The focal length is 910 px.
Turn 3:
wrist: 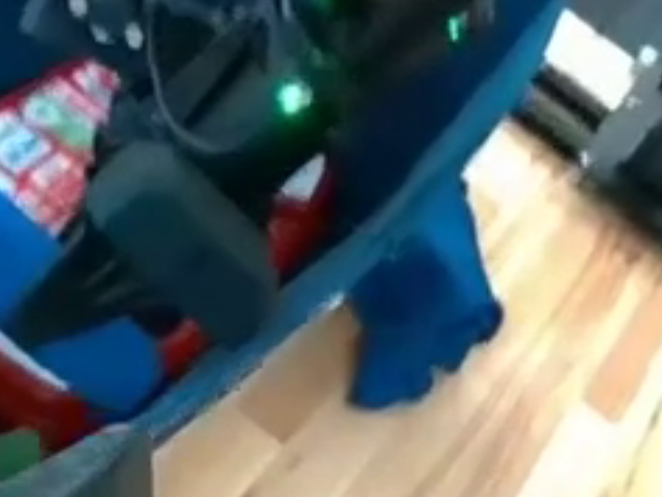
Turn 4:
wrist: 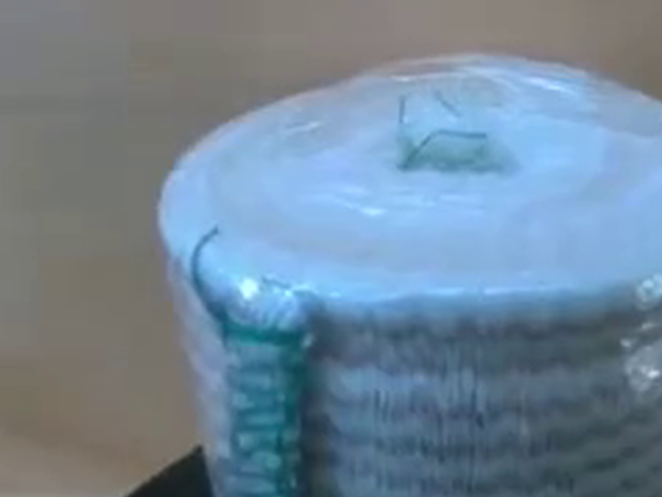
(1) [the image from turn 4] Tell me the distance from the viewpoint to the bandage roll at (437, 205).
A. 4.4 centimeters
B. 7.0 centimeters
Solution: B.
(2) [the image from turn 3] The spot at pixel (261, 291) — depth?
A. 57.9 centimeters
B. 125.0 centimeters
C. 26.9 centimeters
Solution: C.
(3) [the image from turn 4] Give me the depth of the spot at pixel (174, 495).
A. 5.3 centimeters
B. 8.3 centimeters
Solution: B.
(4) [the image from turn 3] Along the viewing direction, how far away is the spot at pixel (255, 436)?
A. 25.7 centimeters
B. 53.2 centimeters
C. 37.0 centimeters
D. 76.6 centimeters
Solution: B.
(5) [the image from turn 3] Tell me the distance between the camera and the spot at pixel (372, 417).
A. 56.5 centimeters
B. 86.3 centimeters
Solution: A.
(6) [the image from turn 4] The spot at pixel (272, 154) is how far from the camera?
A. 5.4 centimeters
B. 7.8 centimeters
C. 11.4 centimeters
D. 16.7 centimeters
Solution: B.
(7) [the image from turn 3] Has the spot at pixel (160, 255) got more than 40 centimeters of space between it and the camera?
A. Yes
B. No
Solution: B.
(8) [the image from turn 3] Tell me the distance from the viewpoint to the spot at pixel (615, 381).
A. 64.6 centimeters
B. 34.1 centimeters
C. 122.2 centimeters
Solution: A.
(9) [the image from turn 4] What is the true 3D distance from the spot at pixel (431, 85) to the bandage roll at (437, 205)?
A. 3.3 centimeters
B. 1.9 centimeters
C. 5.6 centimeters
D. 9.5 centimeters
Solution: B.
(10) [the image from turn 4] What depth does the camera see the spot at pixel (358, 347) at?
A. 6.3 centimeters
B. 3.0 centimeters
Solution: A.
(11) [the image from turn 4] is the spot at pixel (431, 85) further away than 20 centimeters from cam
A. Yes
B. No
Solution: B.
